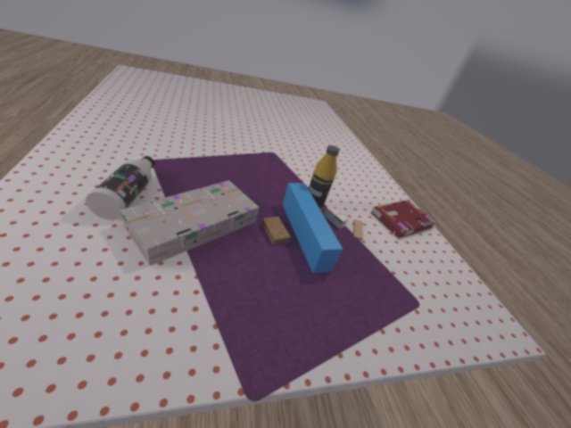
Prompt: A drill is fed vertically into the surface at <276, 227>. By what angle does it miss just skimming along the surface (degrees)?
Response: ~90 degrees

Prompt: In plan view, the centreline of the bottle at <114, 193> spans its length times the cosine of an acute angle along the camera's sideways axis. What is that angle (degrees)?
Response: ~86 degrees

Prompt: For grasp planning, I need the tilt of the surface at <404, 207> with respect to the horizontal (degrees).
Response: ~0 degrees

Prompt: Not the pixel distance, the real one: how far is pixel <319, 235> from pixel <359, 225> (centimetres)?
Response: ~20.6 cm

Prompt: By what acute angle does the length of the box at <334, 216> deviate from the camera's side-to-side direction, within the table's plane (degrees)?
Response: ~51 degrees

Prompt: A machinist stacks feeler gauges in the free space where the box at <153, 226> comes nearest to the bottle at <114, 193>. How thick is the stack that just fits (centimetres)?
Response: ~1.3 cm

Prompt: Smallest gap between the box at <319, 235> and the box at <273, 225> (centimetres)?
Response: ~2.4 cm

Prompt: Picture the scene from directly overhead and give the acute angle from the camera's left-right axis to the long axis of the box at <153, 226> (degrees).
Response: ~43 degrees

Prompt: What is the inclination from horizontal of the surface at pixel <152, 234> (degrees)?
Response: ~0 degrees

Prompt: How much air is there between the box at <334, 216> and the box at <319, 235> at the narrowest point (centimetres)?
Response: ~5.7 cm

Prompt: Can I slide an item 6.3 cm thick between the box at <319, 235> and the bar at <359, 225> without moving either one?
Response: yes

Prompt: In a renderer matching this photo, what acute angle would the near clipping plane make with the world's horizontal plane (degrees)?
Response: ~53 degrees

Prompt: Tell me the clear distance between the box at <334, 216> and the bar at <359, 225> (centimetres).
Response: ~2.4 cm

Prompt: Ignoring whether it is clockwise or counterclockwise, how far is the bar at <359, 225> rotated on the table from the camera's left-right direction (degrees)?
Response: ~77 degrees

